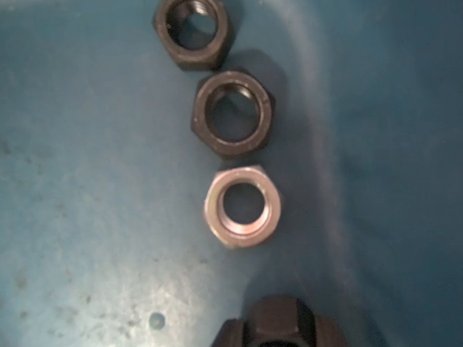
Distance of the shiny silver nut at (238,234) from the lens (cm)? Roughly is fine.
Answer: Somewhere near 9 centimetres.
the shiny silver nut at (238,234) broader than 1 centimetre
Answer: yes
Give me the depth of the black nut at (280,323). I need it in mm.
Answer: It's 83 millimetres away.
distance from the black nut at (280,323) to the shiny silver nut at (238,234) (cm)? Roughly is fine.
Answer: It comes to 3 centimetres.
